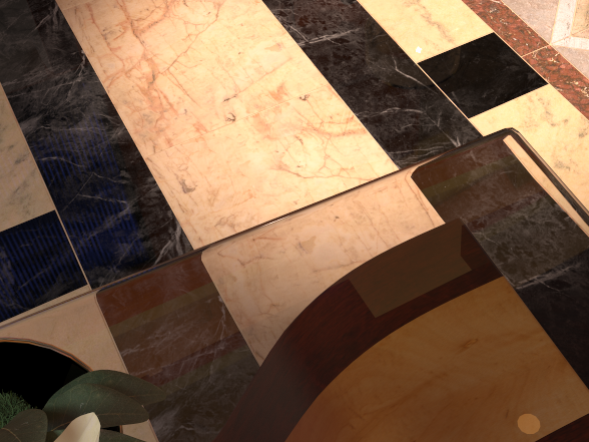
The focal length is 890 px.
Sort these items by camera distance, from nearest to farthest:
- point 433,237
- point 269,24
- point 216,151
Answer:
point 433,237 < point 216,151 < point 269,24

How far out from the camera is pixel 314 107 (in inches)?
86.3

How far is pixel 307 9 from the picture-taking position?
244 centimetres

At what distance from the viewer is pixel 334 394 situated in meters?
1.15

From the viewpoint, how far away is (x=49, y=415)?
939 millimetres

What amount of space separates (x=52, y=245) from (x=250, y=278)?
85 centimetres

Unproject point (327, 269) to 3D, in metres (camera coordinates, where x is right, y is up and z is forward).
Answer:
(0.05, -0.07, 1.28)

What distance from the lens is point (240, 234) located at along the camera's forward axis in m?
1.33

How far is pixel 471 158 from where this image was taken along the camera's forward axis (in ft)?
4.55

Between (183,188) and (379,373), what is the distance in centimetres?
100

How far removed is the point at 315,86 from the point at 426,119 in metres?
0.30

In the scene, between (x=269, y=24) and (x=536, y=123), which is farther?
(x=269, y=24)

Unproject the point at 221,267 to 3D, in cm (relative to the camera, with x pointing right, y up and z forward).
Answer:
(-10, -7, 129)

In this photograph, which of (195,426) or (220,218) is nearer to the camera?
(195,426)

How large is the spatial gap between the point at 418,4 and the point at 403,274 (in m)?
1.35

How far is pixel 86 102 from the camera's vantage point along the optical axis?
89.2 inches

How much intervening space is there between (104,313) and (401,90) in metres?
1.18

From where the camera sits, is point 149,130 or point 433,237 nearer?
point 433,237

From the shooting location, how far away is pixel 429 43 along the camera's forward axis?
2.31m

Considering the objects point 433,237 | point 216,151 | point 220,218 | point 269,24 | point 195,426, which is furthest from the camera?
point 269,24

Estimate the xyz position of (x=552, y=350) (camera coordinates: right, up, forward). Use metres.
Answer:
(0.34, -0.17, 1.16)

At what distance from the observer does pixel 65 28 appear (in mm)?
2461

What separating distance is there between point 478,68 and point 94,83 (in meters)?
0.99
